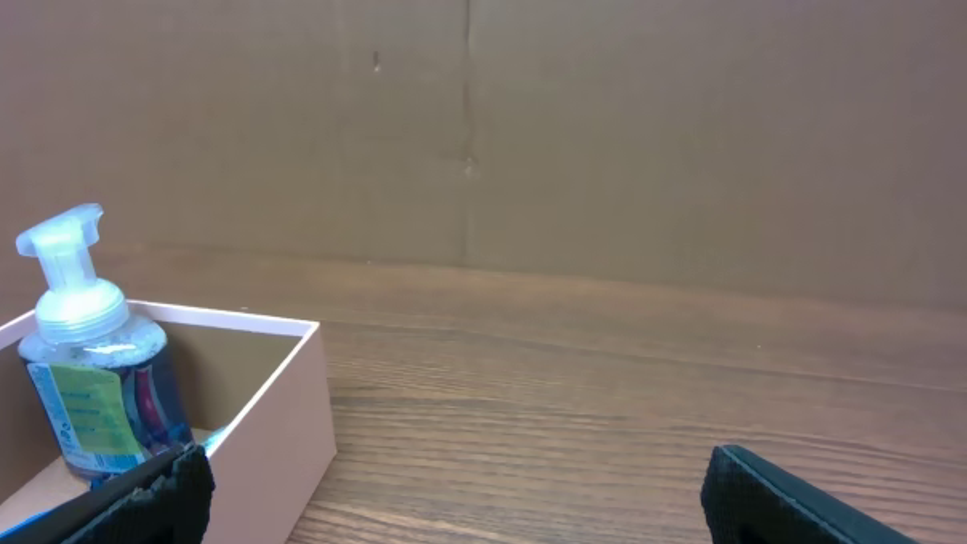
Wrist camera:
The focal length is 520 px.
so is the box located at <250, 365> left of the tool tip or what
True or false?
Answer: true
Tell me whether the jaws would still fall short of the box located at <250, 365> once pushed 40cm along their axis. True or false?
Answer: false
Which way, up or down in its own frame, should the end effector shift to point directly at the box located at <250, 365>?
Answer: down
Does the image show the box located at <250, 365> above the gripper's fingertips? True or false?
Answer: true
